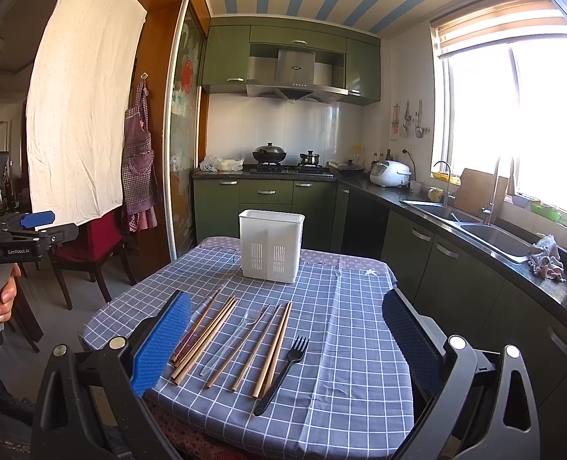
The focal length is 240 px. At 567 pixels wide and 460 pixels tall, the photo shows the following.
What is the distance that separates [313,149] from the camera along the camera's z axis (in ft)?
7.904

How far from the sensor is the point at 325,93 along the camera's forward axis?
1904mm

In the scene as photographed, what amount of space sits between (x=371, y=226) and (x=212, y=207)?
4.299ft

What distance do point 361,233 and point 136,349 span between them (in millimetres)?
1613

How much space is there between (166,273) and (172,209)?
1032 millimetres

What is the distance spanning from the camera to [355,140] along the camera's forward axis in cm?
242.6

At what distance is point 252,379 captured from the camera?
0.953 feet

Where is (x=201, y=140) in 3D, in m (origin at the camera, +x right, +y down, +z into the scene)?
(-0.803, -0.875, 2.095)

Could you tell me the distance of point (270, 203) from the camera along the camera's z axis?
2027 mm

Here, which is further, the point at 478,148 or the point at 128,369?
the point at 478,148

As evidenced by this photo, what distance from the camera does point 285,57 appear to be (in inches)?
70.73

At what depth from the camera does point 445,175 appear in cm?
131.9

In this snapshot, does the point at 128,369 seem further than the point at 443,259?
No

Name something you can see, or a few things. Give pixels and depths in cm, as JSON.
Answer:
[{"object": "tablecloth", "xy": [355, 344], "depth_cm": 36.4}, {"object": "white slotted utensil holder", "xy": [271, 246], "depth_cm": 52.4}, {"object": "black fork", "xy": [284, 370], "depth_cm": 30.7}]

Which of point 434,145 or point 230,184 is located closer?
point 434,145

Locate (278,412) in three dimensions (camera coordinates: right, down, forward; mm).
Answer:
(-6, 238, 238)

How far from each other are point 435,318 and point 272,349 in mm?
804

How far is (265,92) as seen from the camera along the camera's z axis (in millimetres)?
2002
